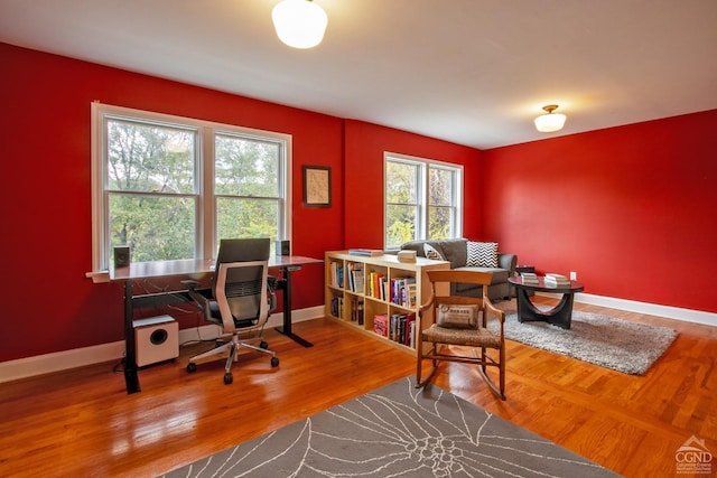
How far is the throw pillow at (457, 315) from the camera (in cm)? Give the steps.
Endpoints: (437, 316), (478, 317)
Real span ≈ 30.1 cm
Span in pixels = √((478 - 437)² + (317 - 316)²) = 41 px
Focal length ≈ 350 px
Distance = focal length × real span / span in pixels = 350 × 30.1 / 41 = 257.0 cm
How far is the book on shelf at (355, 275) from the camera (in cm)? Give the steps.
Endpoints: (355, 262), (355, 292)
Real span ≈ 33.3 cm
Span in pixels = 292 - 262 = 30 px
Distance = focal length × real span / span in pixels = 350 × 33.3 / 30 = 388.5 cm
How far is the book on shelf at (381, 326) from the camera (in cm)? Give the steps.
Endpoints: (380, 314), (380, 335)
Real span ≈ 21.1 cm
Span in pixels = 335 - 314 = 21 px
Distance = focal length × real span / span in pixels = 350 × 21.1 / 21 = 351.7 cm
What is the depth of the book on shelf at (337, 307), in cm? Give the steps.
Endpoints: (337, 296), (337, 318)
Real span ≈ 26.3 cm
Span in pixels = 318 - 296 = 22 px
Distance = focal length × real span / span in pixels = 350 × 26.3 / 22 = 418.4 cm
